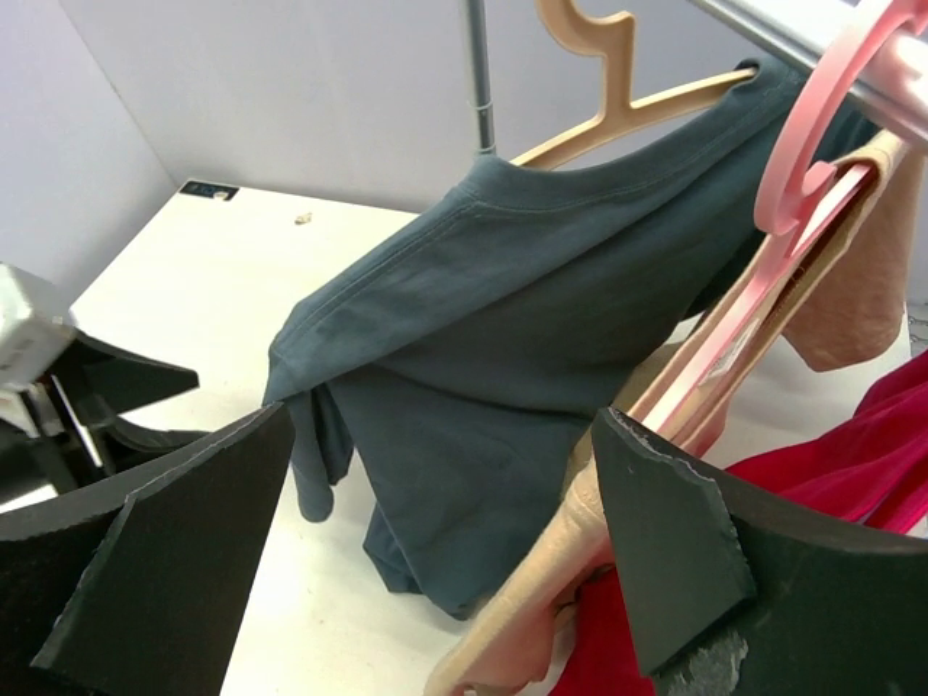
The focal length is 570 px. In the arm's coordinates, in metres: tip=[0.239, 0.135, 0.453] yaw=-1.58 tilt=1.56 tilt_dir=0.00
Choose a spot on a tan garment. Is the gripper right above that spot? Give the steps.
Tan garment: at (503, 653)
Where the gripper would land: (523, 687)
Error right in the picture ≈ 0.004 m
Error up in the picture ≈ -0.027 m, after correcting for the viewing angle (in raw pixels, the point is above the landing spot)
Picture right, in the arm's axes = (cos(yaw), sin(yaw)) = (cos(-1.58), sin(-1.58)) = (-0.009, -1.000)
Picture up, in the arm's axes = (-sin(yaw), cos(yaw)) = (1.000, -0.009)
Move = error right × picture right + error up × picture up = 0.004 × (-0.009, -1.000) + (-0.027) × (1.000, -0.009) = (-0.027, -0.004) m
Target = tip + move = (0.239, 0.135) + (-0.027, -0.004) = (0.212, 0.131) m
Length of the move = √((-0.027)² + (-0.004)²) = 0.027 m
Lined up (within 0.02 m)? 0.027 ≥ 0.02, so no
